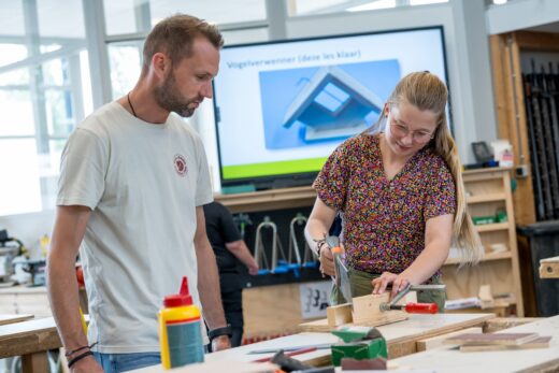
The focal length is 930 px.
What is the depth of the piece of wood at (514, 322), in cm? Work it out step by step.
Endpoints: (481, 329), (540, 318)
True size ≈ 18.8 cm
Size in pixels = √((540 − 481)² + (329 − 318)²) = 60 px
Distance = focal length × true size / size in pixels = 930 × 18.8 / 60 = 291.4 cm
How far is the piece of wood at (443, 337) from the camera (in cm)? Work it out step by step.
Endpoints: (416, 347), (482, 330)
True size ≈ 18.8 cm
Size in pixels = √((482 − 416)² + (347 − 330)²) = 68 px
Distance = focal length × true size / size in pixels = 930 × 18.8 / 68 = 257.1 cm
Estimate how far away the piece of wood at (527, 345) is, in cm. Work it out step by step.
Endpoints: (460, 350), (550, 341)
True size ≈ 22.7 cm
Size in pixels = √((550 − 460)² + (350 − 341)²) = 90 px
Distance = focal length × true size / size in pixels = 930 × 22.7 / 90 = 234.6 cm
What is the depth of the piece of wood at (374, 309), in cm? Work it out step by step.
Endpoints: (352, 322), (407, 314)
True size ≈ 17.1 cm
Size in pixels = √((407 − 352)² + (322 − 314)²) = 56 px
Distance = focal length × true size / size in pixels = 930 × 17.1 / 56 = 284.0 cm
